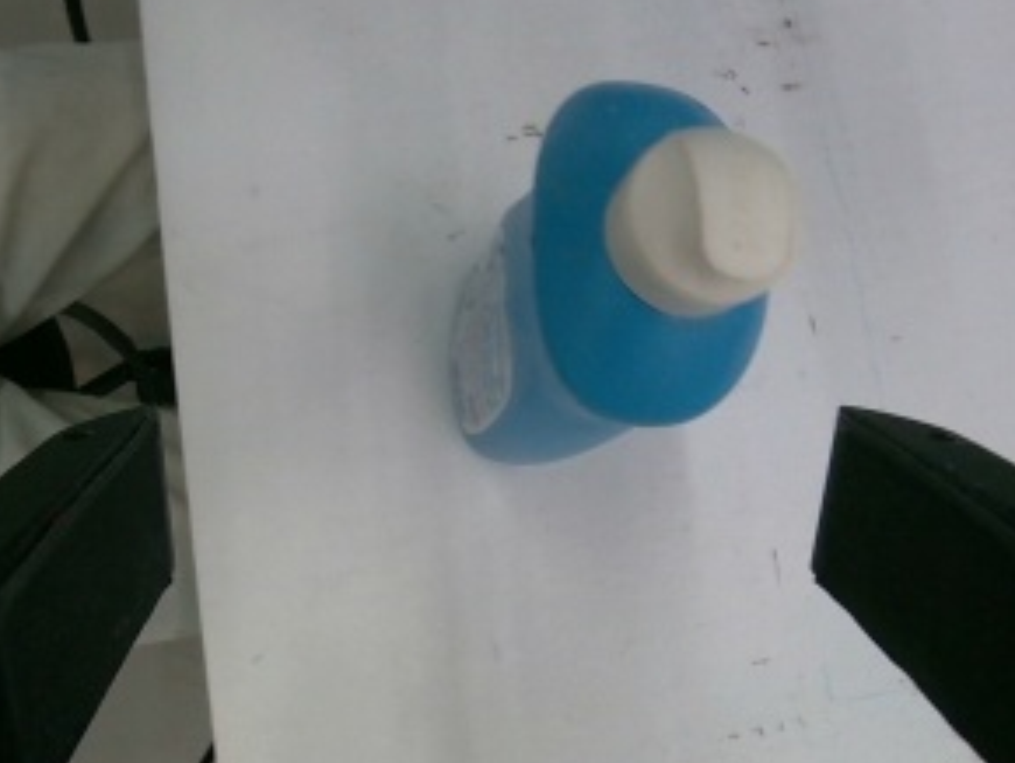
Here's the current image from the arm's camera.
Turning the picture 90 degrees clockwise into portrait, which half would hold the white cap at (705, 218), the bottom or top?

Bottom.

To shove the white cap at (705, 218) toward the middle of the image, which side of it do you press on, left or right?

Right.

